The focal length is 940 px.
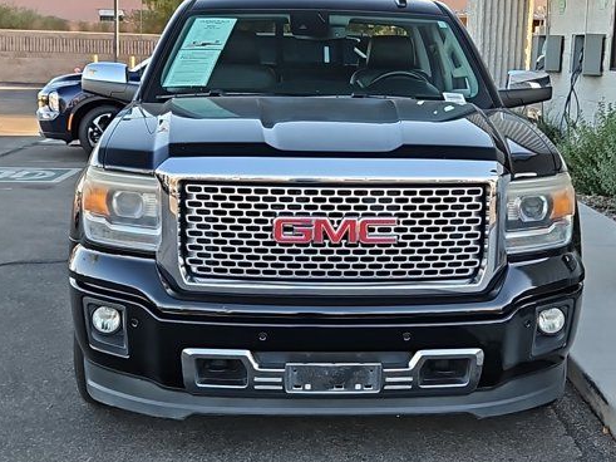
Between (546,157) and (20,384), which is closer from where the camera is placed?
(546,157)

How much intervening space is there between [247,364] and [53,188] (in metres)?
7.80

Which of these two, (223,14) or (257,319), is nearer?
(257,319)

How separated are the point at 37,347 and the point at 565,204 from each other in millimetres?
2958

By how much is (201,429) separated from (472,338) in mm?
1320

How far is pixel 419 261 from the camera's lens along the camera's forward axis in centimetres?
340

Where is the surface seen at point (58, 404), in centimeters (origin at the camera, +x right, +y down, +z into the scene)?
(-113, 79, 429)

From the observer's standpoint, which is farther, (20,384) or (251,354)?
(20,384)

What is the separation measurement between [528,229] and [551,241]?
0.12 m

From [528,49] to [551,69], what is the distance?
10.7ft

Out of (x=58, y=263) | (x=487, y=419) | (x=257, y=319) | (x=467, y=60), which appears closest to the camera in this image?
(x=257, y=319)

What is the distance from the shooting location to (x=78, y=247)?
3.59 metres

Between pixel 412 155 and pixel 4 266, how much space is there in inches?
174

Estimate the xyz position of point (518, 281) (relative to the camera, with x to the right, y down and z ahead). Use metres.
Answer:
(0.78, 0.19, 3.43)

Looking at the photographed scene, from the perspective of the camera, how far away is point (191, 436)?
3950 millimetres

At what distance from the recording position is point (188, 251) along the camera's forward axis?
11.0 feet

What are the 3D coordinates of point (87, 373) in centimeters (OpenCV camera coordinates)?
(-87, 56, 372)

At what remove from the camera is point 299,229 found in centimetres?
333

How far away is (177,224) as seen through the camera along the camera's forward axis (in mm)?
3343

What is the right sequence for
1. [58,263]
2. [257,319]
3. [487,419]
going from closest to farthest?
[257,319]
[487,419]
[58,263]

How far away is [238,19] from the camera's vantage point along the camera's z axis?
505 centimetres

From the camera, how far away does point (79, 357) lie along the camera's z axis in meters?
3.91

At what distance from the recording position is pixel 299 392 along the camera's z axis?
3.36 m
